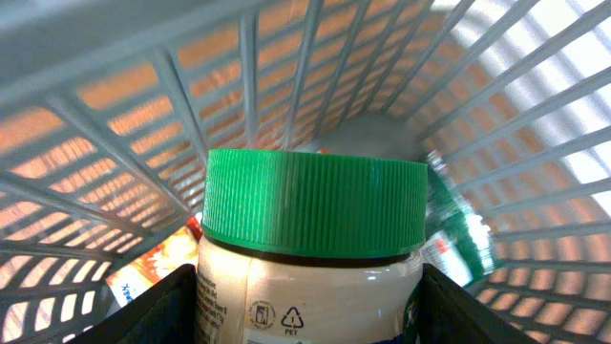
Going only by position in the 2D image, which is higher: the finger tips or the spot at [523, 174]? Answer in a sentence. The spot at [523, 174] is higher in the 2D image.
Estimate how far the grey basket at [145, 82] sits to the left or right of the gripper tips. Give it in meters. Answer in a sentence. The lateral offset of the grey basket from the gripper fingertips is 0.062 metres to the left.
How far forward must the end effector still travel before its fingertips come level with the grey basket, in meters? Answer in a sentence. The forward offset of the grey basket from the gripper's fingertips along the approach axis is 0.051 metres.
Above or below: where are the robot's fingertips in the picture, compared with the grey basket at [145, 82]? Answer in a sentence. The robot's fingertips appear below the grey basket at [145, 82] in the picture.
